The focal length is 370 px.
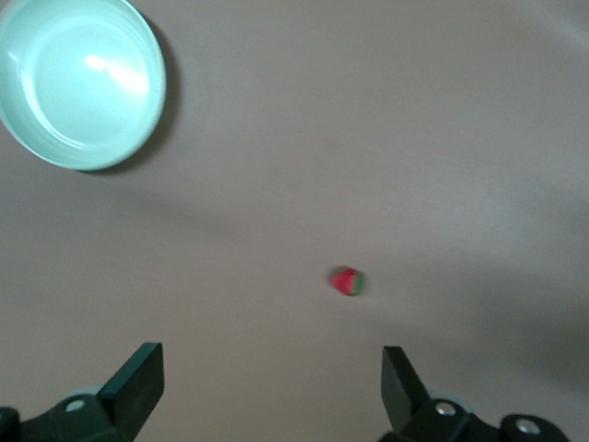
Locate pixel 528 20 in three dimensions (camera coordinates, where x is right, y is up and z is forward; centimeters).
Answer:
(25.1, 21.5, 39.8)

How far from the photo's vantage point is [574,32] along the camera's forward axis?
1.301ft

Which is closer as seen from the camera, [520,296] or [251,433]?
[520,296]

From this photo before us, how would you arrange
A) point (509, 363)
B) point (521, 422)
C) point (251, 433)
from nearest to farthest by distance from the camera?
point (521, 422) < point (509, 363) < point (251, 433)

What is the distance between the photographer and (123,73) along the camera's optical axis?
16.58 inches

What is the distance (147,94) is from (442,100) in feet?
1.080

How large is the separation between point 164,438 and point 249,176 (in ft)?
1.182

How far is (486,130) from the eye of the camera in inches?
16.30

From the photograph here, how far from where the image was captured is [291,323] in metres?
0.454

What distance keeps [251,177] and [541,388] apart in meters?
0.433

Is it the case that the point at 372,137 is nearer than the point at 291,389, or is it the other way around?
the point at 372,137

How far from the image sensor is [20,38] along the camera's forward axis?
41.5 centimetres

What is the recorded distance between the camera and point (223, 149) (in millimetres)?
432

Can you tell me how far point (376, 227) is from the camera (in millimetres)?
434

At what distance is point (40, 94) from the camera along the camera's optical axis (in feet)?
1.412

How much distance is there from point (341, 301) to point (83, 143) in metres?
0.355

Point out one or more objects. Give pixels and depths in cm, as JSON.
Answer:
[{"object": "round pale mint-green glossy plate", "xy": [77, 77], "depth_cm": 42.6}]

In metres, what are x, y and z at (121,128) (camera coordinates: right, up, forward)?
(-0.198, 0.106, 0.427)
